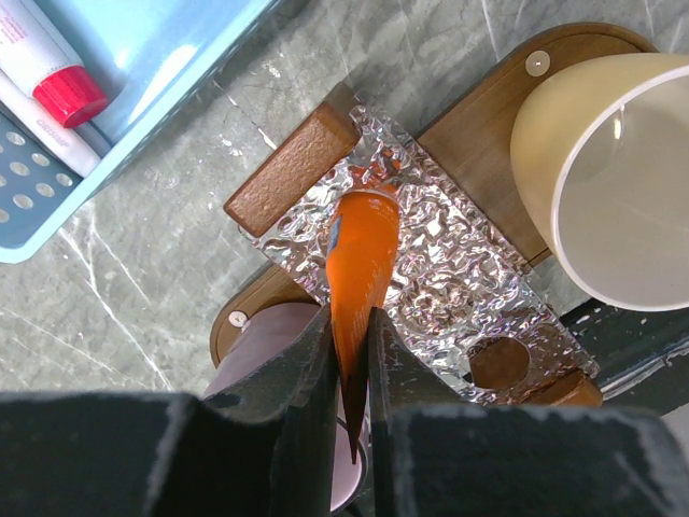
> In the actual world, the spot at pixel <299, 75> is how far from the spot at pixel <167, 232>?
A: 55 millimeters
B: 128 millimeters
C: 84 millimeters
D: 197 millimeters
B
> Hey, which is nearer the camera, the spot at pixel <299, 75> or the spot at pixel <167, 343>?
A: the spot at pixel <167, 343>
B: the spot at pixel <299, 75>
B
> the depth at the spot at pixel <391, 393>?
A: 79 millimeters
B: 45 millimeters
A
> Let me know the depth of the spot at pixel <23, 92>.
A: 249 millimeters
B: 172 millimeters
A
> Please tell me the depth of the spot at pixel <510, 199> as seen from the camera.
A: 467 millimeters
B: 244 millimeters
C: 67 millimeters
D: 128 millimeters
B
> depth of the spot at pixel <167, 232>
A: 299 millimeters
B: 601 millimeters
A
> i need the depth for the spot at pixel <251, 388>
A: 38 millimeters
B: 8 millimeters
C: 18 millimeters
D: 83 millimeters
D
